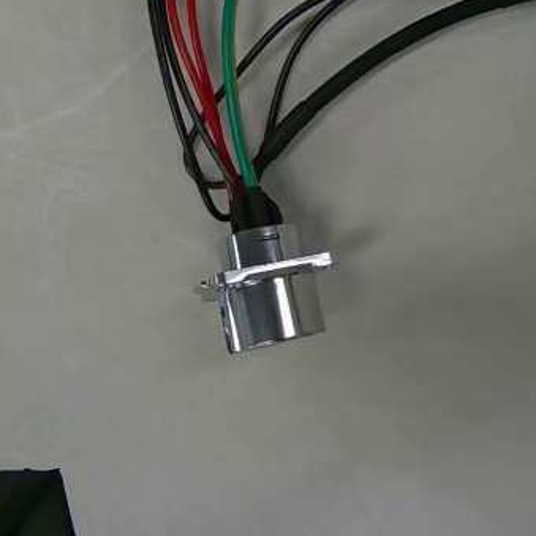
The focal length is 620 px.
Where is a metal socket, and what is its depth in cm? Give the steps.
Pixel: (268, 298)
Edge pixels: (257, 229), (282, 341)
Span in pixels = √((282 − 257)² + (341 − 229)²) = 115 px
Actual span ≈ 2.9 cm
Depth = focal length × actual span / span in pixels = 620 × 2.9 / 115 = 15.6 cm
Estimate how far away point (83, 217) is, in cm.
17.5
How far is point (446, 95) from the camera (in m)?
0.17
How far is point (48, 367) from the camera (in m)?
0.18
